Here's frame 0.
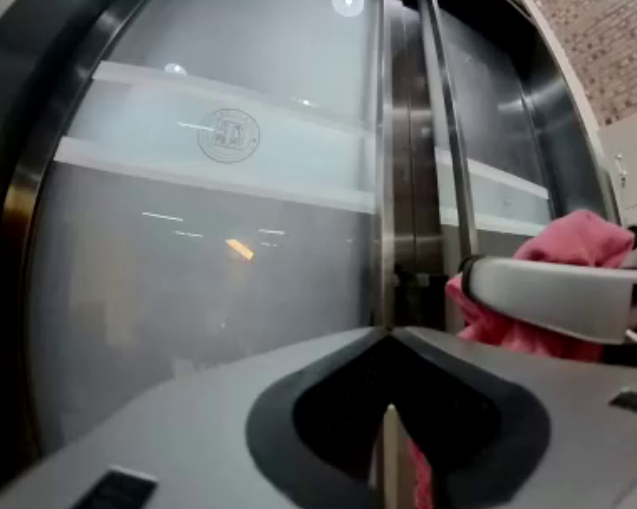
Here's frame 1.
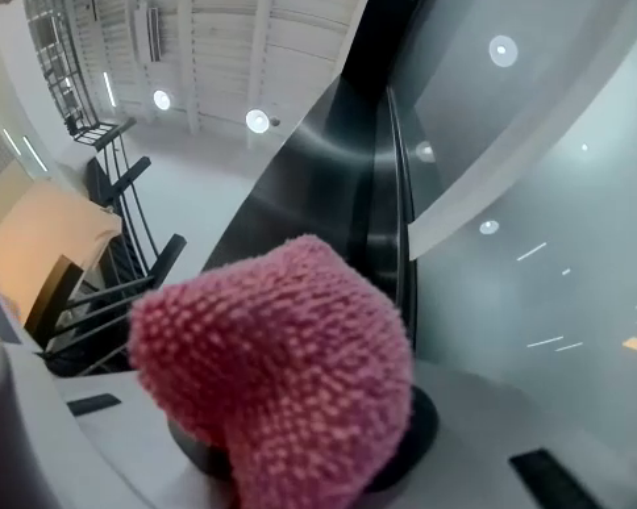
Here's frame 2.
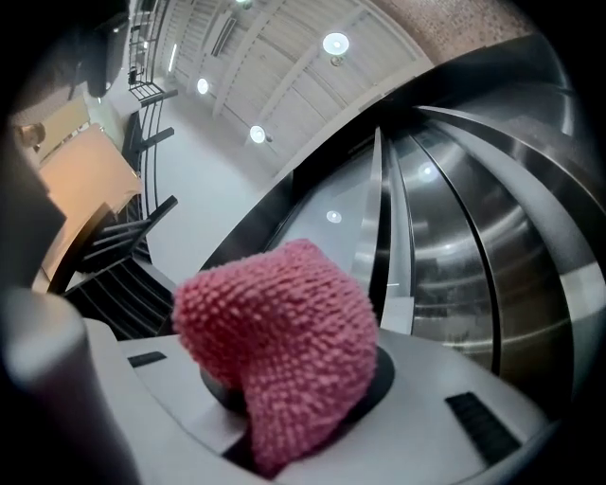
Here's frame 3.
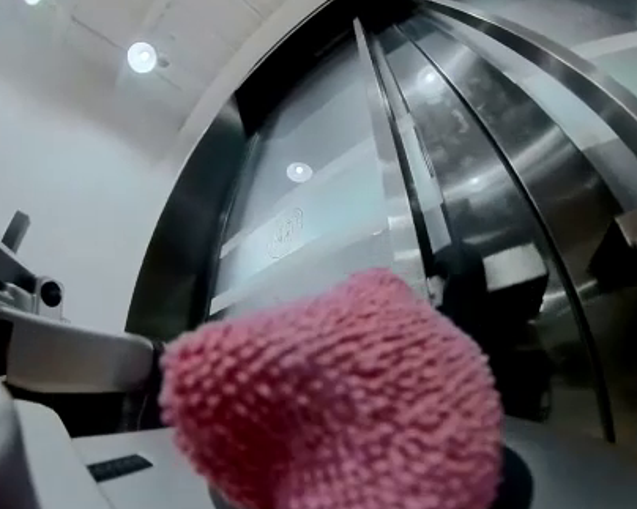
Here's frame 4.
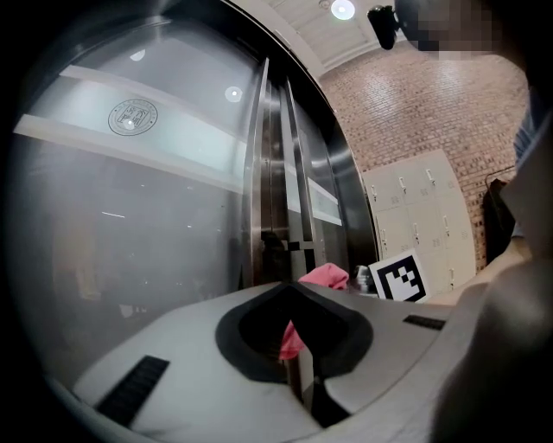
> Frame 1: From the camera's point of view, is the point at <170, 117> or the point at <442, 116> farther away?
The point at <170, 117> sits farther back.
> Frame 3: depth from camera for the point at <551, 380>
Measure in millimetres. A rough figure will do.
I'd say 120 millimetres.
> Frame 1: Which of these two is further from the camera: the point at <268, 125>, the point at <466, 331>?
The point at <268, 125>.
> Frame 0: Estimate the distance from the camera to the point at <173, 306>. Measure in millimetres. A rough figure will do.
449 millimetres or so.
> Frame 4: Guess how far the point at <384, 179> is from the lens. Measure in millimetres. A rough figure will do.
The point at <384, 179> sits about 1028 millimetres away.
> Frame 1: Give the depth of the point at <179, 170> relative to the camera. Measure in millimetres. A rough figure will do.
Close to 3741 millimetres.
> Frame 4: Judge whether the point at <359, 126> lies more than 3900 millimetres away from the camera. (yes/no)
No
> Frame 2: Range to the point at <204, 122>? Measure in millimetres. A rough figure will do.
The point at <204, 122> sits about 3689 millimetres away.
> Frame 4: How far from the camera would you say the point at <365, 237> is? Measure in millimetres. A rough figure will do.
Roughly 958 millimetres.
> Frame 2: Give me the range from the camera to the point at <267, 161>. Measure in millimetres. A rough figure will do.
Somewhere near 4922 millimetres.
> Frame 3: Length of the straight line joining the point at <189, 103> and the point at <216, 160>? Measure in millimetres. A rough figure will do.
They're about 4604 millimetres apart.
